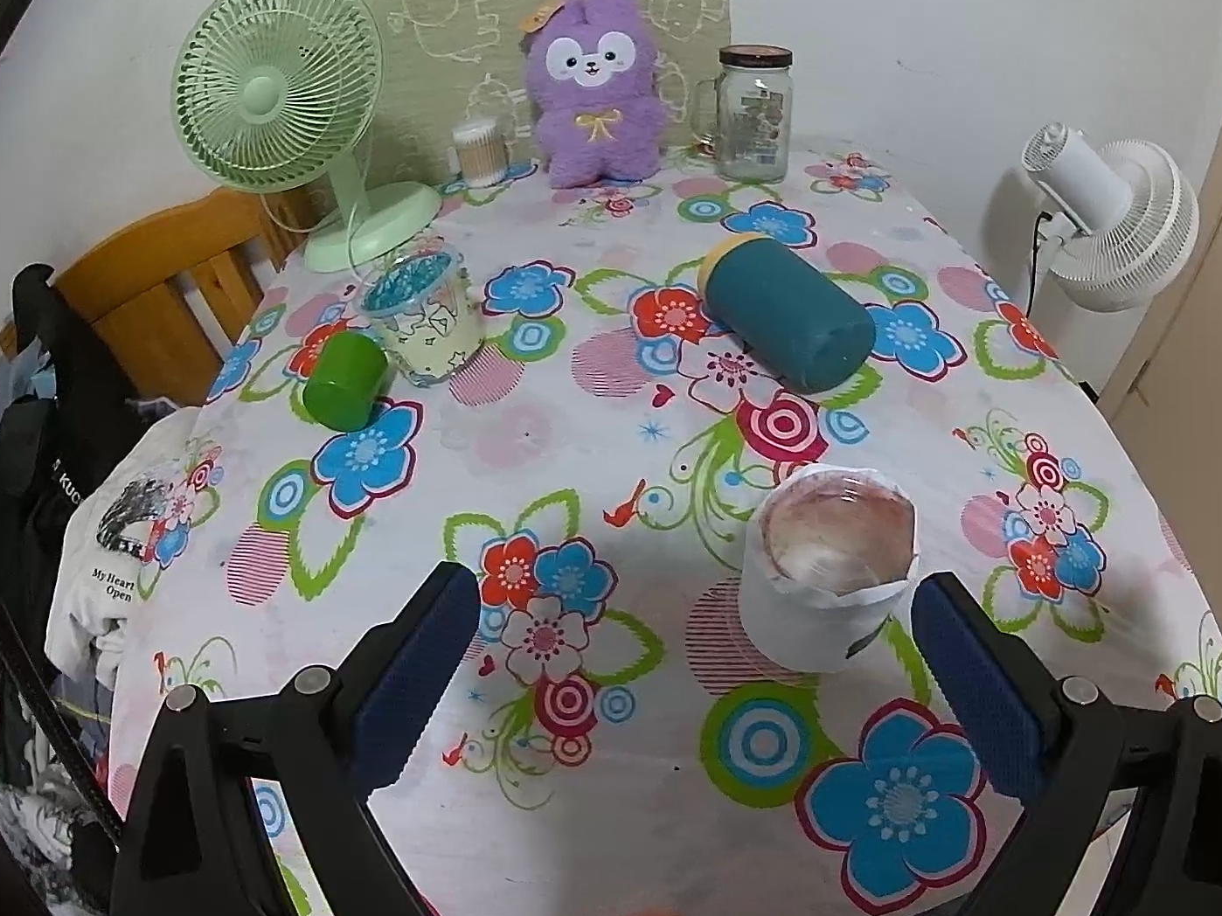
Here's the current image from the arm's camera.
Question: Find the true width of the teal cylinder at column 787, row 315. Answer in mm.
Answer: Roughly 67 millimeters.

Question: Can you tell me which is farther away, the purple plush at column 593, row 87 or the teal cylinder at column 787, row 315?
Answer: The purple plush is the more distant one.

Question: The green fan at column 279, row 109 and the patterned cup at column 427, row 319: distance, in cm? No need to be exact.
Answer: roughly 27 centimeters

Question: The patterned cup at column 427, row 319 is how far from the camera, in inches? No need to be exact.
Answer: I'd estimate 12 inches.

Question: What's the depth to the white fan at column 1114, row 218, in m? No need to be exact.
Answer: It's 0.54 meters away.

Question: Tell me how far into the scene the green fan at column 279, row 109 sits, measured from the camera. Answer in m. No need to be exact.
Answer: Its depth is about 0.29 meters.

